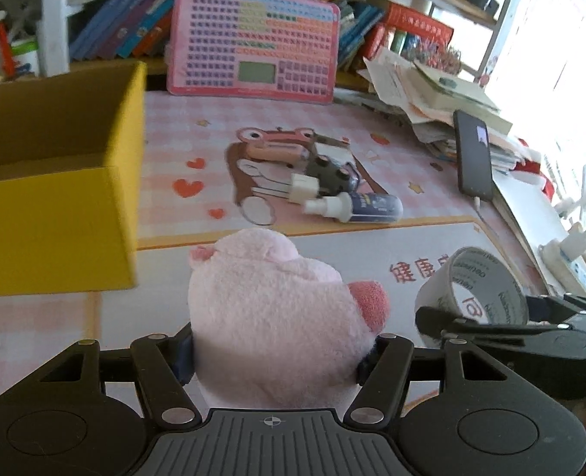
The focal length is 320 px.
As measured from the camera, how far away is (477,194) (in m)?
0.465

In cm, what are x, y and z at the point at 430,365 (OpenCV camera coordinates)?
(4.2, 3.9, 8.7)

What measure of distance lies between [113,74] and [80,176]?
20.6 centimetres

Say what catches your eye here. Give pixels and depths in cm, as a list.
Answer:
- black phone (474, 157): 47.7 cm
- pink keyboard toy (256, 45): 50.4 cm
- white plug (303, 187): 34.2 cm
- grey toy car (329, 168): 35.8 cm
- spray bottle (359, 207): 33.5 cm
- open yellow box (36, 213): 15.3 cm

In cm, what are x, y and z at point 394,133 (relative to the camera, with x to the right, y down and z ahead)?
(19.7, -20.1, 58.0)

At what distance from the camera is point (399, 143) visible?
554 mm

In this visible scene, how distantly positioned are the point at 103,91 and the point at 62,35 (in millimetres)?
263

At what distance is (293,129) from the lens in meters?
0.486

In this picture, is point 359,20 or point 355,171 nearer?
point 355,171

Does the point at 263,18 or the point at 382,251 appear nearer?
the point at 382,251

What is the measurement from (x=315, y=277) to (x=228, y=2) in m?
0.563

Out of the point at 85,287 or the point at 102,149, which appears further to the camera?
the point at 102,149

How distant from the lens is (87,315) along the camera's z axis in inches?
8.18

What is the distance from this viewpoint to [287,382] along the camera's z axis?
3.80 inches

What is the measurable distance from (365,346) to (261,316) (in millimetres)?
36

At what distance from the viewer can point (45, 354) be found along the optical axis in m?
0.174

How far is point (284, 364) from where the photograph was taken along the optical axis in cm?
9.7

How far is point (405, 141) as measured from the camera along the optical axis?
57.2cm
